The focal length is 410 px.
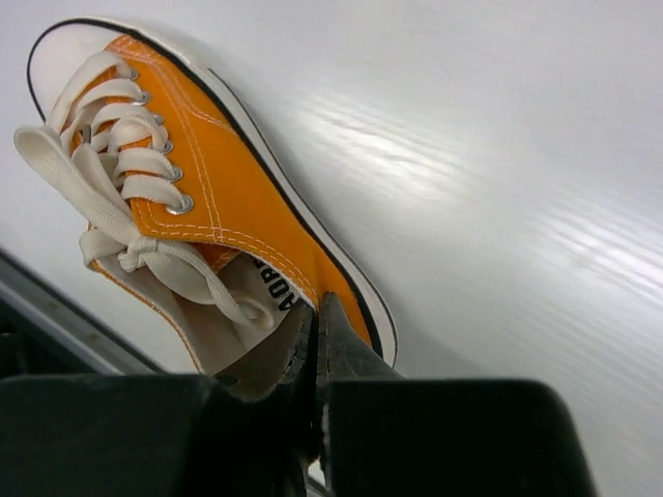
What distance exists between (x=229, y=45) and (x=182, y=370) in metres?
0.20

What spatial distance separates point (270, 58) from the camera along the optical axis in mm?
232

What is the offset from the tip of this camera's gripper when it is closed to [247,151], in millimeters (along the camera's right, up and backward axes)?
(-31, 61, -20)

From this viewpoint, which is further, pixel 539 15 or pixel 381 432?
pixel 539 15

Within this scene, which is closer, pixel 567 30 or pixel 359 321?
pixel 359 321

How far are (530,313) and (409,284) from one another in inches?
2.38

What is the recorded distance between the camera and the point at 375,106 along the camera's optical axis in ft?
0.71

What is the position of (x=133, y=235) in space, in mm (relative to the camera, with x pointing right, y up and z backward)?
(-70, 6, -142)

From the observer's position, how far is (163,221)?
0.14m

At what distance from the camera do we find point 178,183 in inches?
5.98

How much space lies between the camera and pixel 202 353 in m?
0.15

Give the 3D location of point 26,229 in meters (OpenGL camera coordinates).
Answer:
(-0.216, 0.016, -0.284)

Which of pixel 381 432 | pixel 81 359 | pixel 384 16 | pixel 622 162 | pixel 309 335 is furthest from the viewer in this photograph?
pixel 81 359

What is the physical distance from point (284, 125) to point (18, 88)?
203mm

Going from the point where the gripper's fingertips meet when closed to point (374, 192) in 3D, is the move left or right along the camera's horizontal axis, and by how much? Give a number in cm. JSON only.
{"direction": "right", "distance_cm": 2.7}

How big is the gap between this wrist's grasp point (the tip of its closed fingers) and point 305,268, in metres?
0.01

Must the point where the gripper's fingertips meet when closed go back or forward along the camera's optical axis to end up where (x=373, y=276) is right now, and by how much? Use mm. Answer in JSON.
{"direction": "forward", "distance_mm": 71}

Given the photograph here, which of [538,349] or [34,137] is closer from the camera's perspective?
[34,137]

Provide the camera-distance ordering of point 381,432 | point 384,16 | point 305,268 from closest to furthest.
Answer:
point 381,432
point 305,268
point 384,16

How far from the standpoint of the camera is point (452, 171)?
20.8 cm

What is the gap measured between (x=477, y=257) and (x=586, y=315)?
0.188 feet

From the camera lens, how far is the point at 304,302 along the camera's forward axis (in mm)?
133

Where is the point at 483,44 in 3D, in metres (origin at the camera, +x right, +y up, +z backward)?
(0.075, 0.103, -0.202)

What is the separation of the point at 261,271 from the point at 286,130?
0.10 m

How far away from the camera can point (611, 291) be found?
190mm

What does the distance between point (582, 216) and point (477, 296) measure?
0.203ft

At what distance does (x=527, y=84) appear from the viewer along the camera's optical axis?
7.77 inches
